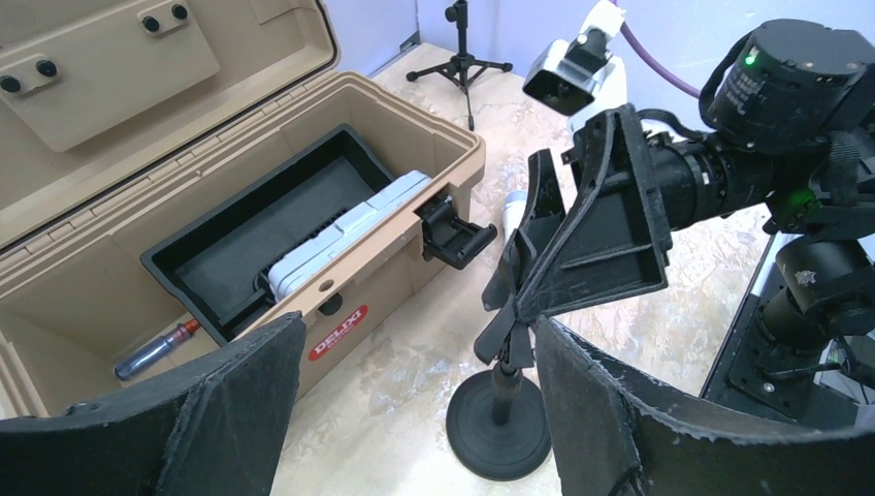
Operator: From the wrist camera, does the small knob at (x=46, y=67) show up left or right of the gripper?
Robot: Left.
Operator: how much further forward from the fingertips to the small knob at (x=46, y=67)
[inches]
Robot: About 10.9 inches.
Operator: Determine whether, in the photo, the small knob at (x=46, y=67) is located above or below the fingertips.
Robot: Above.
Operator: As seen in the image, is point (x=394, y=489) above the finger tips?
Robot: No.
